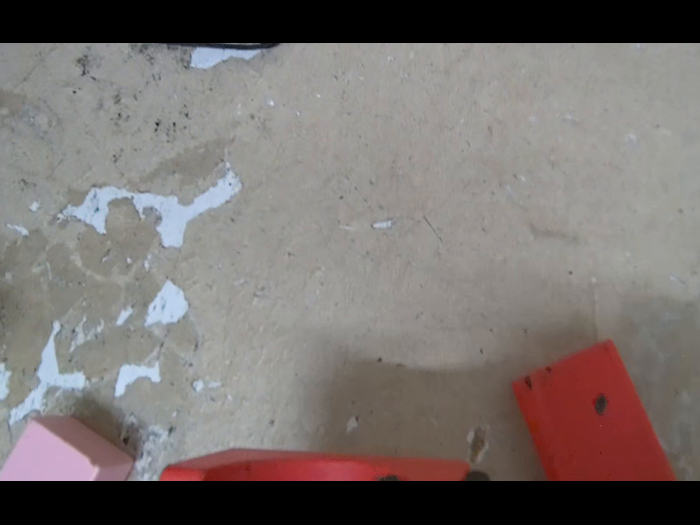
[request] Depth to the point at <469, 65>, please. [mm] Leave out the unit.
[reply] 169
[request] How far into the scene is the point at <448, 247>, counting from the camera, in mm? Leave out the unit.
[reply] 157
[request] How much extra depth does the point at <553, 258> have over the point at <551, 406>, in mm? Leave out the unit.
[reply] 21
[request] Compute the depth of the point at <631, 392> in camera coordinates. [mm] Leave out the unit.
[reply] 120
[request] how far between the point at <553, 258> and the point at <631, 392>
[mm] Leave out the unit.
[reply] 43
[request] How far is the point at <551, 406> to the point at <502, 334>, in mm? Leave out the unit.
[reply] 27
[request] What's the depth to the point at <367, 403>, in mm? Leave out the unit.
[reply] 153
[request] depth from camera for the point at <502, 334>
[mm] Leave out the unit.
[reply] 146
